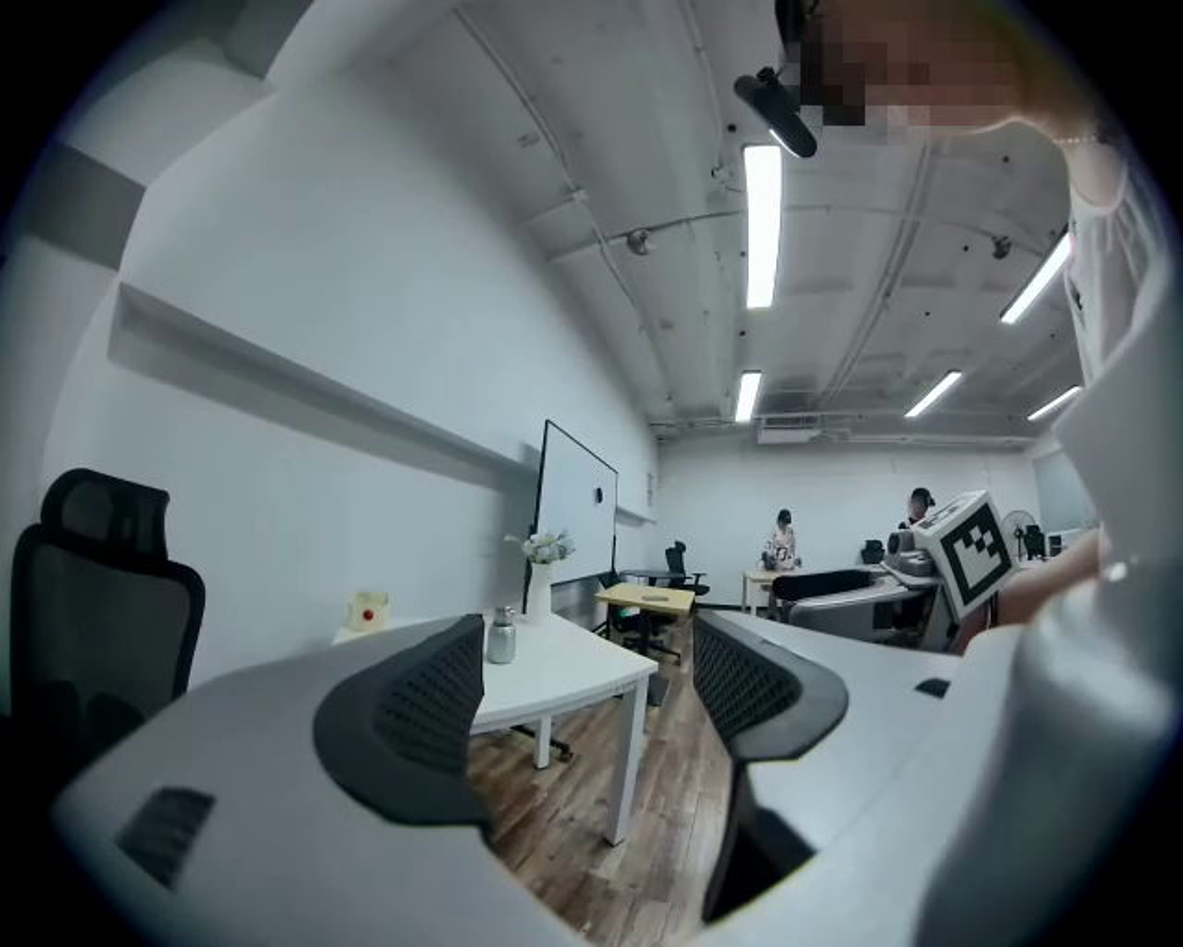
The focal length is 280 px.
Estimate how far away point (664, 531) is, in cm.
525.3
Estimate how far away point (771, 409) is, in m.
4.49
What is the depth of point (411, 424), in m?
1.04
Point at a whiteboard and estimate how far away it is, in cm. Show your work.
Position in the image: (579, 498)
Opposite edges: (572, 580), (577, 441)
Size in the image = √((577 − 572)² + (580 − 441)²) = 139 px
Real size ≈ 92.3 cm
Depth = focal length × real size / size in the image = 280 × 92.3 / 139 = 185.9 cm
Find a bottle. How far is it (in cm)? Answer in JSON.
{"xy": [498, 633], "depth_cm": 64.3}
